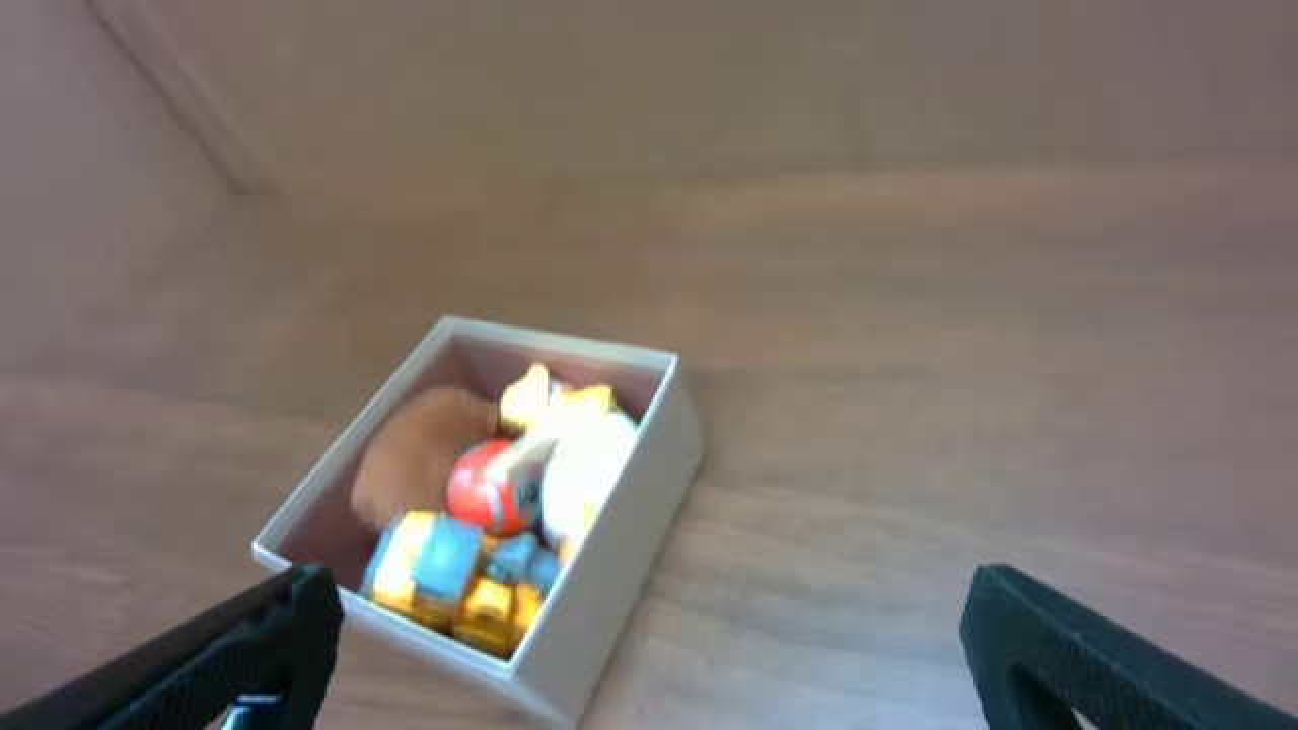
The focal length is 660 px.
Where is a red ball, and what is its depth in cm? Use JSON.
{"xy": [493, 503], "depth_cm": 38.3}
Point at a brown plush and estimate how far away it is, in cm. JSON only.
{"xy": [449, 418], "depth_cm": 42.4}
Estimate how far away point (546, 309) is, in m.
0.61
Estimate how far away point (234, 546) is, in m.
0.50
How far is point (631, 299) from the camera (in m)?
0.59
